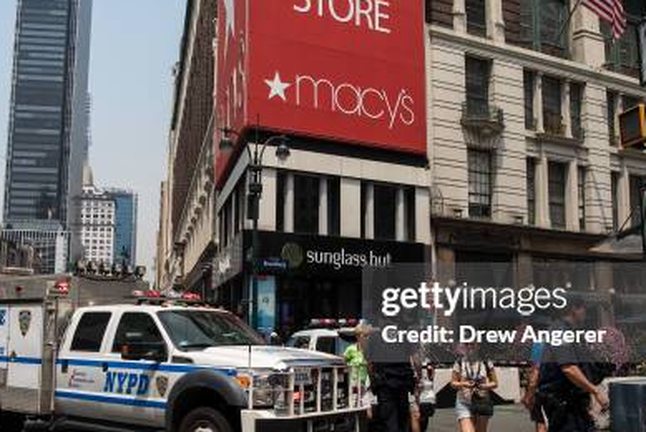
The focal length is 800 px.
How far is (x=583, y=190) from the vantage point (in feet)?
118

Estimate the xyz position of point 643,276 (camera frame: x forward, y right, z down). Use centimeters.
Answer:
(3149, 1222, 230)

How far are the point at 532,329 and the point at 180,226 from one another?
6696 cm

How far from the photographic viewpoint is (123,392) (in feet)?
34.5

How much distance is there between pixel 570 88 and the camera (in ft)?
120

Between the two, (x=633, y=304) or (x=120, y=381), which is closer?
(x=120, y=381)

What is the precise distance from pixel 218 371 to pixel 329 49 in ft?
71.9

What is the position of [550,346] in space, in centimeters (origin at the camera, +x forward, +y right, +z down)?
(796, 220, 126)

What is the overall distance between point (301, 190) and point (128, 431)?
18.9m

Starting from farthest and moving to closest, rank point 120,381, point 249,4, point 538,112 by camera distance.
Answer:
point 538,112 > point 249,4 > point 120,381

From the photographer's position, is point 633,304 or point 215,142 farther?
point 215,142

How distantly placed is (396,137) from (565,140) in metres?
8.67

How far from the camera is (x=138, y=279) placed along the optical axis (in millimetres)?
14068

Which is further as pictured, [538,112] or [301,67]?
[538,112]

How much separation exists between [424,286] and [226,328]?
10.2 metres

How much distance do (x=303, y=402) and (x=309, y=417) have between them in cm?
19

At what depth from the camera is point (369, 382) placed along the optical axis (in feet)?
37.6

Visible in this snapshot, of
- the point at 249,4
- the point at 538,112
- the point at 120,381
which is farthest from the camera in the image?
the point at 538,112

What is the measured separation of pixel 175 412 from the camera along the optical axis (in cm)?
985

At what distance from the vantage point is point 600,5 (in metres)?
23.8

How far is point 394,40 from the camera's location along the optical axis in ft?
103

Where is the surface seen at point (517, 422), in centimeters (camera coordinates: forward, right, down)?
(1641, 388, 414)

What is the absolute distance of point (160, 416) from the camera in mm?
10043
